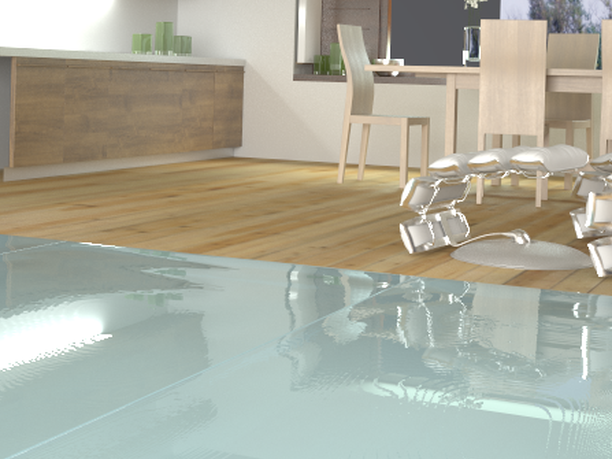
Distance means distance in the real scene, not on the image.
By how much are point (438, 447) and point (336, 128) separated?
7.40 m

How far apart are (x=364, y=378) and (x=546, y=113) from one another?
5.81 meters

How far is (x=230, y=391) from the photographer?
2.64m

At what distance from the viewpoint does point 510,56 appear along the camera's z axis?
666 centimetres

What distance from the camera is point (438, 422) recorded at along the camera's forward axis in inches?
97.2

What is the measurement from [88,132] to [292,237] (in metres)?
3.11

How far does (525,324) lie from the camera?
3.48 metres

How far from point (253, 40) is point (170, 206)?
3942 mm

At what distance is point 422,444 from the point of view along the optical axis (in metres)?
2.32

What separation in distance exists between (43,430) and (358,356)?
0.94 metres

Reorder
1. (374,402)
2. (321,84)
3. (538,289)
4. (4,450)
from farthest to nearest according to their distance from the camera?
(321,84) → (538,289) → (374,402) → (4,450)

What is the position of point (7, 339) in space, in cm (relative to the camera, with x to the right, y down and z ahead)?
(-74, 27, 304)

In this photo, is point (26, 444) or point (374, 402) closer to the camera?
point (26, 444)

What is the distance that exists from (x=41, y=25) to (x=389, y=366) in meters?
6.02

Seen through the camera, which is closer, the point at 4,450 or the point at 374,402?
the point at 4,450

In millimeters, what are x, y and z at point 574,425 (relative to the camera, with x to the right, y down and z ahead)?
(528, 381, 2488)

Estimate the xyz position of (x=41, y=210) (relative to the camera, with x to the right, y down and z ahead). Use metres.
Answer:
(-1.26, -0.09, 5.78)

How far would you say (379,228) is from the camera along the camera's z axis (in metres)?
5.55

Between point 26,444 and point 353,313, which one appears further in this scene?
point 353,313

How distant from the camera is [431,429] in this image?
242 centimetres

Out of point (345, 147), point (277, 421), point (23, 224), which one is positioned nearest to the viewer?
point (277, 421)

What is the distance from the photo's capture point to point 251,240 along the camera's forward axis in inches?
196

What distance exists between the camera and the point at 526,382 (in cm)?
281
